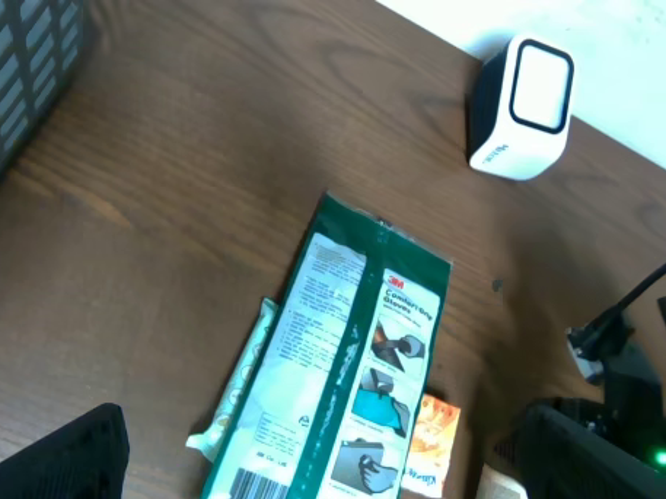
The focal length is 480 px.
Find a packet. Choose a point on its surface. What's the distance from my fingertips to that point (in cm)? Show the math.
Where the fingertips would meet: pixel (314, 431), depth ≈ 9.5 cm
Packet: pixel (204, 442), depth ≈ 34.3 cm
Ahead = object depth - fingertip depth = 34.3 - 9.5 = 24.8 cm
Right of the fingertips ≈ -8.2 cm
Down from the fingertips ≈ 9.7 cm
Total distance = √(ahead² + right² + down²) = √(24.8² + (-8.2)² + 9.7²) = 27.9 cm
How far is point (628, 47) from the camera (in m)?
0.50
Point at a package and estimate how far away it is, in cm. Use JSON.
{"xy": [308, 467], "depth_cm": 32.5}
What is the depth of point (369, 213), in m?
0.45
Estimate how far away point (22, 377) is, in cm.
31.9
